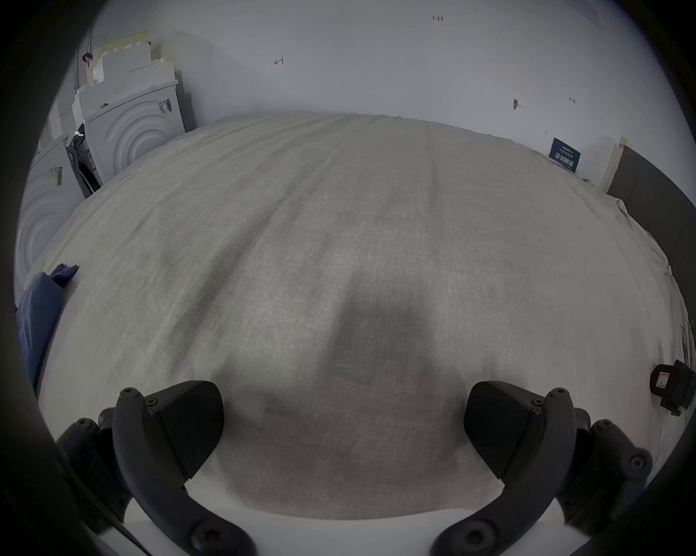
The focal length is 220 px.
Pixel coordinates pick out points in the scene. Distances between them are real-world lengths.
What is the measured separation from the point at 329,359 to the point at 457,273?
0.090 m

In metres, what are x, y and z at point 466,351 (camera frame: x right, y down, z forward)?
(0.057, 0.035, 0.091)

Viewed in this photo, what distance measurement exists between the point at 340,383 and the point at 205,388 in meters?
0.055

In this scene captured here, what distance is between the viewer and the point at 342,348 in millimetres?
93

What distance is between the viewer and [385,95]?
63.6 centimetres

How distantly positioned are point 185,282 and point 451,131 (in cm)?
68.0

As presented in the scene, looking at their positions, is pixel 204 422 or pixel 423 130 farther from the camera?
pixel 423 130

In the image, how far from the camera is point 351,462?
62 millimetres

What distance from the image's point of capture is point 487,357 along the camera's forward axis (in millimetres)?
88

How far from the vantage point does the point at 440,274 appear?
0.396 feet

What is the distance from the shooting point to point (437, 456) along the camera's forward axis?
0.203 ft

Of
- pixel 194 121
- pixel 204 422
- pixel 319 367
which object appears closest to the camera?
pixel 204 422

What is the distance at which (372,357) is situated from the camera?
0.091 metres

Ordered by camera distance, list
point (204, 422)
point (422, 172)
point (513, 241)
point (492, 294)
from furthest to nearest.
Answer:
point (422, 172) > point (513, 241) > point (492, 294) > point (204, 422)

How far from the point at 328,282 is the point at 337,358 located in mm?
42

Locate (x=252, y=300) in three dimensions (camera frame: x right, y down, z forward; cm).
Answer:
(-5.1, 1.2, 10.8)

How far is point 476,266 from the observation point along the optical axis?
125 mm

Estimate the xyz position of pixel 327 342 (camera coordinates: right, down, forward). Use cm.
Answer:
(-0.9, 2.9, 9.5)

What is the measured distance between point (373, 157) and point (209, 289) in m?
0.235

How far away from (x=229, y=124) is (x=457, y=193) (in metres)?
0.883

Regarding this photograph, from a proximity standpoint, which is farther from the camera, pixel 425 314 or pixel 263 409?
pixel 425 314

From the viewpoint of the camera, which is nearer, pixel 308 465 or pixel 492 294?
pixel 308 465

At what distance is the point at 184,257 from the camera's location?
0.423 ft
